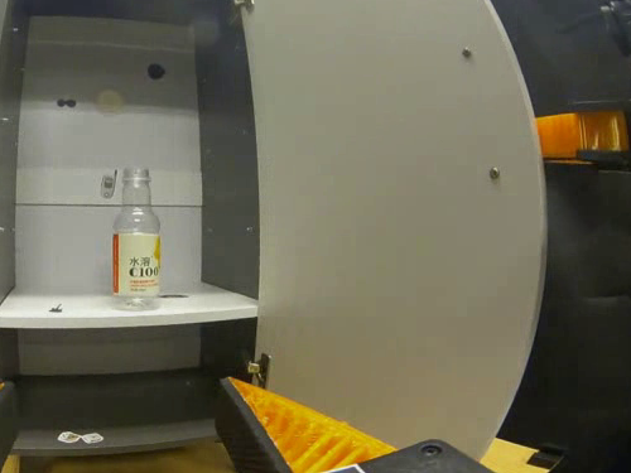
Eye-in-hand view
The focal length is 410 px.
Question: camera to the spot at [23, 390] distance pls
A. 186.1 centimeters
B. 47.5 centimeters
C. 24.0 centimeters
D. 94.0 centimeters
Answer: B

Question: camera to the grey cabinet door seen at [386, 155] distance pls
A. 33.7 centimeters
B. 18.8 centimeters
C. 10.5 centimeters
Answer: A

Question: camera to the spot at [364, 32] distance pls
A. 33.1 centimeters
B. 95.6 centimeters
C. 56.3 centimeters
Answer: A

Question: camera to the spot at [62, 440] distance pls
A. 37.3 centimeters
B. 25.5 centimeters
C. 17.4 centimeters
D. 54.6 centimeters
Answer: A

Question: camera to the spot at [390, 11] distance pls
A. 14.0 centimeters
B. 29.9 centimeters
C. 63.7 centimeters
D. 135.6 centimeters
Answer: B

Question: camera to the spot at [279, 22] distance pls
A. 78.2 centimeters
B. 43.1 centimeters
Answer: B

